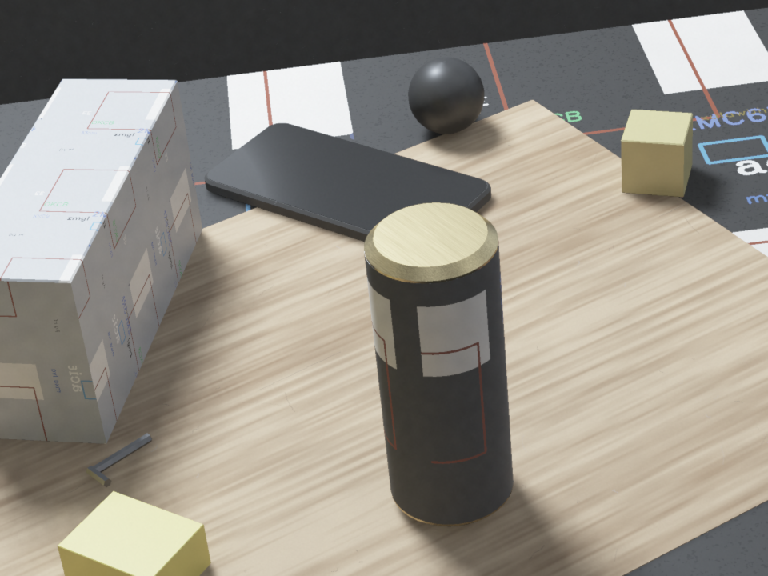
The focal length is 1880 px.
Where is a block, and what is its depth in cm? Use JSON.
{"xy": [657, 153], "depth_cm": 97.5}
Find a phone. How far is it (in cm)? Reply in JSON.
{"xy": [335, 180], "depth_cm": 101.5}
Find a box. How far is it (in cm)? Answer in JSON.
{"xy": [90, 254], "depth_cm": 83.2}
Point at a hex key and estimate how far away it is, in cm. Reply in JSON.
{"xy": [116, 458], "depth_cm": 84.7}
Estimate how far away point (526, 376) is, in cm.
87.5
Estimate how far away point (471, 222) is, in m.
0.741
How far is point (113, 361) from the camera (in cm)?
86.5
